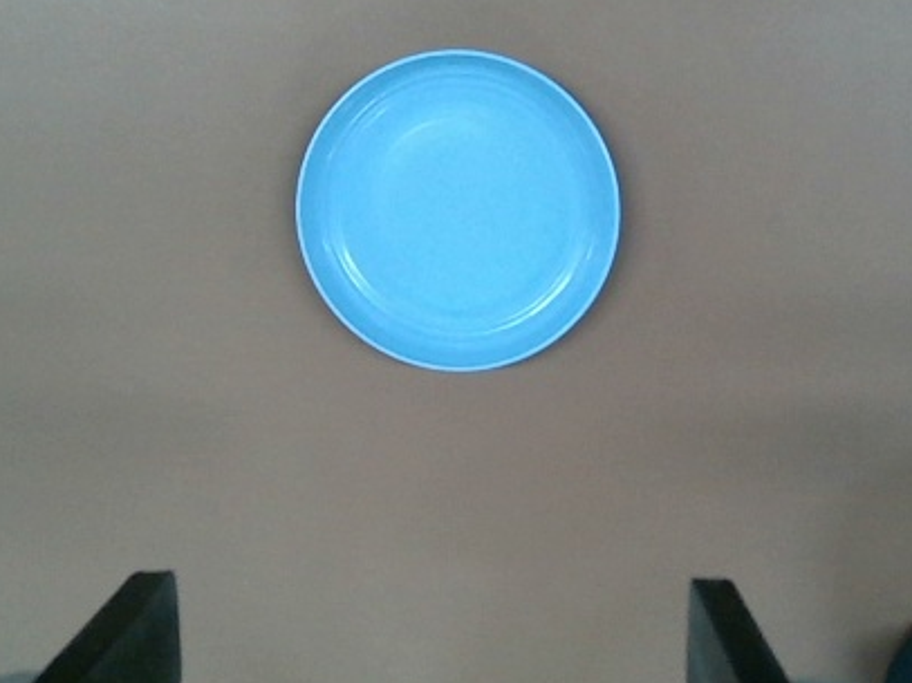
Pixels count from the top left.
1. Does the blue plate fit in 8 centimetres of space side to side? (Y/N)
N
